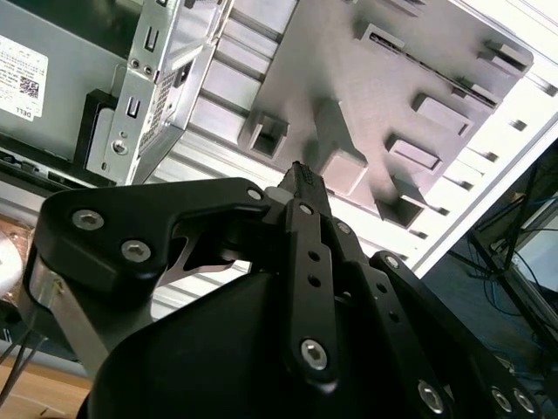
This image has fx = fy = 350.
1. depth of the spot at pixel <92, 168>
Give it in centimetres. Round it. Use a full sentence.
Measured from the camera, the spot at pixel <92, 168> is 21 cm away.
2. Depth check: which is nearer the camera, the spot at pixel <119, 319> or the spot at pixel <471, 44>? Use a full sentence.
Of the spot at pixel <119, 319> and the spot at pixel <471, 44>, the camera is closer to the spot at pixel <119, 319>.
3. From the camera, how far is the spot at pixel <425, 157>, in centimetres? Round it. Use a full sentence.
The picture puts the spot at pixel <425, 157> at a depth of 36 cm.
4. What's farther from the viewpoint: the spot at pixel <248, 297> or the spot at pixel <248, 63>? Use a full sentence.
Between the spot at pixel <248, 297> and the spot at pixel <248, 63>, the greater distance from the camera belongs to the spot at pixel <248, 63>.
5. Quick check: how far is the spot at pixel <425, 157> from the spot at pixel <92, 168>, in centimetres? Round it. Use a full sentence.
In the real scene, the spot at pixel <425, 157> and the spot at pixel <92, 168> are separated by 31 cm, point to point.
6. what is distance of the spot at pixel <281, 292> to the camera
Give it in centimetres. Round it. Tell me briefly.
The spot at pixel <281, 292> sits 8 cm from the camera.
